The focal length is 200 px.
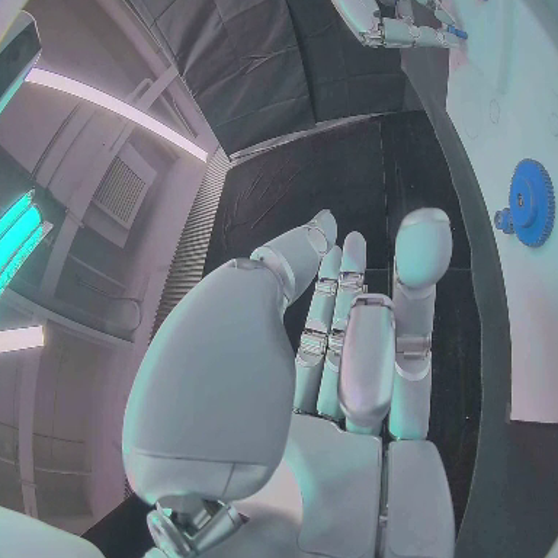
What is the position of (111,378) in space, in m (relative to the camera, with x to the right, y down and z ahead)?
(-1.396, 0.628, 1.201)

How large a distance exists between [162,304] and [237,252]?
0.824 metres

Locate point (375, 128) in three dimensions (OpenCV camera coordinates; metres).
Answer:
(0.581, -0.743, 1.009)

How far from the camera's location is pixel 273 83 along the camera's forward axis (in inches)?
37.26

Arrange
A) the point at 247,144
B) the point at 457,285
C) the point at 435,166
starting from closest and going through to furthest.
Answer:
1. the point at 457,285
2. the point at 435,166
3. the point at 247,144

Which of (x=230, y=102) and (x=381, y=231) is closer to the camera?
(x=381, y=231)

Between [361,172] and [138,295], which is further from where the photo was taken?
[138,295]

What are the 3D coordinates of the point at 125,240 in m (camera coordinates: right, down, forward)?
(-1.441, -0.320, 1.538)

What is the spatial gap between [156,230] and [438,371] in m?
2.213

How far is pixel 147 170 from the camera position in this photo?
1.669 m

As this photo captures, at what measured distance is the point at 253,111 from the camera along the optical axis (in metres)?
1.099

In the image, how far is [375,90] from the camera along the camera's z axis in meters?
0.938

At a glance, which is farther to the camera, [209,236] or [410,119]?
[209,236]

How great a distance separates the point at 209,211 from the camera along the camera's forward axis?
148.1 centimetres

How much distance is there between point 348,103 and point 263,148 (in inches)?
26.03

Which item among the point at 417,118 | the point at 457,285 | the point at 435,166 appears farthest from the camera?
the point at 417,118

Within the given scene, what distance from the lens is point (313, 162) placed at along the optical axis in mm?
1121

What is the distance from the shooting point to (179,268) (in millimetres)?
1454

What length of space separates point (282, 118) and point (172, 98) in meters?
1.347

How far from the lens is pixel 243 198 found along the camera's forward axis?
129.6 cm

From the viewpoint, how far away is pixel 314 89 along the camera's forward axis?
0.996 m

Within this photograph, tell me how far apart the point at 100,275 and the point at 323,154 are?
1.890 metres

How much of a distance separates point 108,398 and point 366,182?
217.8cm
